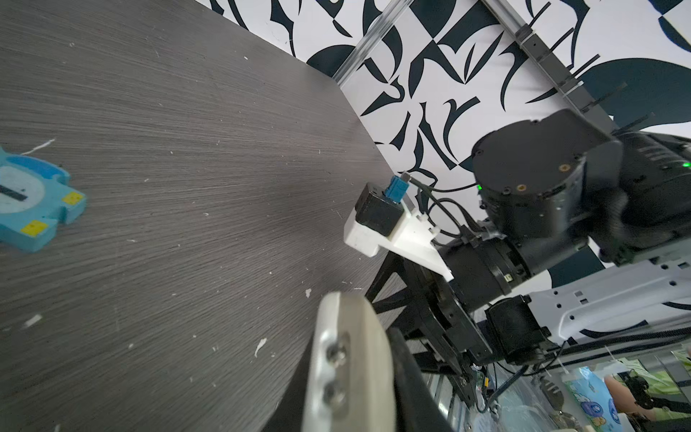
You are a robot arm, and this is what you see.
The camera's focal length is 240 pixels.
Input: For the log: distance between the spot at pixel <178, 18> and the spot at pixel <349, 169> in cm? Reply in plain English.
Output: My estimate is 36.2 centimetres.
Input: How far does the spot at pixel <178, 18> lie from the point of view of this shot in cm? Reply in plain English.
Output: Around 36.9 centimetres.
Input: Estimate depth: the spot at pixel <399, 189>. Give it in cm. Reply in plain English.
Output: I'd estimate 19.0 centimetres.
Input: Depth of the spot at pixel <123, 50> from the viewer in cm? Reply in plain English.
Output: The depth is 26.6 centimetres.
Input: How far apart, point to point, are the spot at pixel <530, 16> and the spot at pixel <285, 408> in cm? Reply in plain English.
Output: Approximately 85.3 centimetres.
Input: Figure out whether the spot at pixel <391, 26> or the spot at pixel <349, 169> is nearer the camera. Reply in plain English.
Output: I'd say the spot at pixel <349, 169>.
